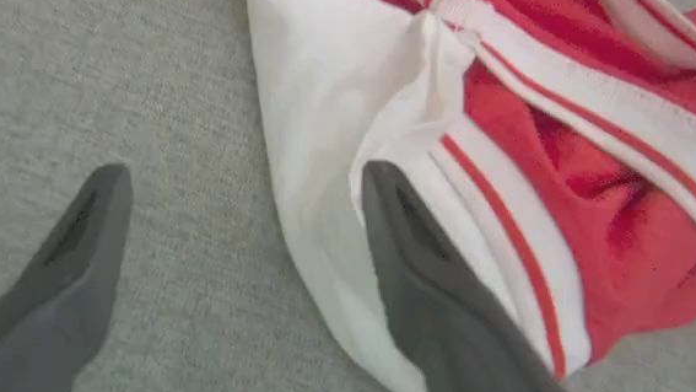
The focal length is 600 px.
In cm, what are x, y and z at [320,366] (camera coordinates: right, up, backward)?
(-0.7, -4.0, -14.6)

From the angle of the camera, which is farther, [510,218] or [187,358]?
[510,218]

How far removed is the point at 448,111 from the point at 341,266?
4.9cm

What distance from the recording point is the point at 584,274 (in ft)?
0.53

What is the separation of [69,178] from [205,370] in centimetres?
5.4

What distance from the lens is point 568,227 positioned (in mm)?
164

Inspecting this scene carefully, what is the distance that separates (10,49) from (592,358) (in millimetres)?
165

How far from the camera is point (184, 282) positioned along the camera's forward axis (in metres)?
0.14

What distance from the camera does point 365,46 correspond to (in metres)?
0.16

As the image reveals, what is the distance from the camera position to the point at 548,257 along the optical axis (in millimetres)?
160

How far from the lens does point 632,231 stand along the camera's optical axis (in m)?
0.18

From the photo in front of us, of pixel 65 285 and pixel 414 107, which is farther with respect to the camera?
pixel 414 107

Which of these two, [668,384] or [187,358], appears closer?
[187,358]

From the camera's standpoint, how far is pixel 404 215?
99 millimetres

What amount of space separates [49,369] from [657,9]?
0.20 metres

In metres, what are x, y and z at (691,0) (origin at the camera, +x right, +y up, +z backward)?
(0.151, 0.087, -0.289)

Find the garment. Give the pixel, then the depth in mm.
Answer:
[609,124], 185 mm

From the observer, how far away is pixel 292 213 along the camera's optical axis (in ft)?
0.48
